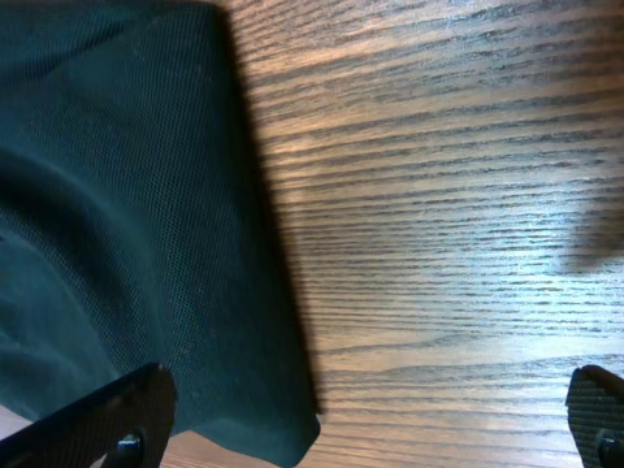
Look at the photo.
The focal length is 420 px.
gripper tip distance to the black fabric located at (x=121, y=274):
0.12 m.
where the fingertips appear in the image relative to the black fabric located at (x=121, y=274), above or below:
Below.
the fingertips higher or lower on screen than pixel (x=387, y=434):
Higher.
